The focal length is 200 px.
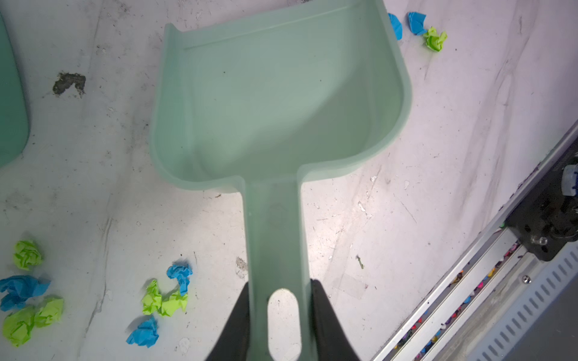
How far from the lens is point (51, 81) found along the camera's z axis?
200 millimetres

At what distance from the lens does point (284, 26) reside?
0.148 metres

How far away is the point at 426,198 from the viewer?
240 millimetres

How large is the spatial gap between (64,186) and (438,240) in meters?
0.414

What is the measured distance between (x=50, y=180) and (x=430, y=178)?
409 mm

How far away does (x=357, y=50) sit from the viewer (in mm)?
132

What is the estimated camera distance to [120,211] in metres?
0.211

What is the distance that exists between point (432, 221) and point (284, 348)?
0.810 ft

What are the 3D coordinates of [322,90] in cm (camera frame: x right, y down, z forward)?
(2.6, -5.4, 13.4)

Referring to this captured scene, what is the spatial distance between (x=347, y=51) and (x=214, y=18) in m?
0.157

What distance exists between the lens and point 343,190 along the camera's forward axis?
0.756 ft

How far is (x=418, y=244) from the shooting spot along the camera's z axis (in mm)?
241

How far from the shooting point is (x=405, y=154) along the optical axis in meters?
0.235

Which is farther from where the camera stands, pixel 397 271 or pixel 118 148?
pixel 397 271

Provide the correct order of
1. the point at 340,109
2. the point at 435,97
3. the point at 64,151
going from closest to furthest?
the point at 340,109 < the point at 64,151 < the point at 435,97

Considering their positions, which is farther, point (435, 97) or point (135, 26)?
point (435, 97)

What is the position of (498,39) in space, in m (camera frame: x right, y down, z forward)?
(0.254, -0.152, 0.240)

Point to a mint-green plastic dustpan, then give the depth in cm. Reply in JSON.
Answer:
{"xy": [275, 103], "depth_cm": 13.9}
